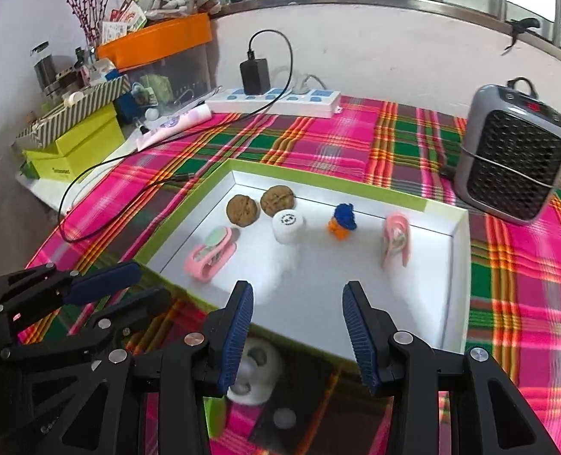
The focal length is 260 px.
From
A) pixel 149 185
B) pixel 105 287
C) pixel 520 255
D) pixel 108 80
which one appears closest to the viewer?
pixel 105 287

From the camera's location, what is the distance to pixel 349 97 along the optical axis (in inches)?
18.13

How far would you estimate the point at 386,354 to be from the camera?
0.230ft

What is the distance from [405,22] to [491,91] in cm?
33.4

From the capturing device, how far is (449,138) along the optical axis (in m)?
0.33

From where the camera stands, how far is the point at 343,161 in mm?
304

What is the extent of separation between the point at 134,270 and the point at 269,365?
4.22 inches

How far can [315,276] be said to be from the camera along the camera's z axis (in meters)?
0.20

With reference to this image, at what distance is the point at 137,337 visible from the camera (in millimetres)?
180

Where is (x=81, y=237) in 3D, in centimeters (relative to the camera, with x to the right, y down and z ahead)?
(-26.1, 1.4, 27.4)

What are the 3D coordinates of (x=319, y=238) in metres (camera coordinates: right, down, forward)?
(0.034, 0.010, 0.228)

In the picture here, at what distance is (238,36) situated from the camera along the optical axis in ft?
1.65

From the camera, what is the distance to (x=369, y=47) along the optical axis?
41.5cm

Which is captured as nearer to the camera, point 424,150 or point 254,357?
point 254,357

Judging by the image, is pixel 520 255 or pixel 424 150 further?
pixel 424 150

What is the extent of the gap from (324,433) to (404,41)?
23.11 inches

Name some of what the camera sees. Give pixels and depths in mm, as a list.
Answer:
- white tray (460, 277): 159 mm

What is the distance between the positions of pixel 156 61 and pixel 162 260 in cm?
44.7
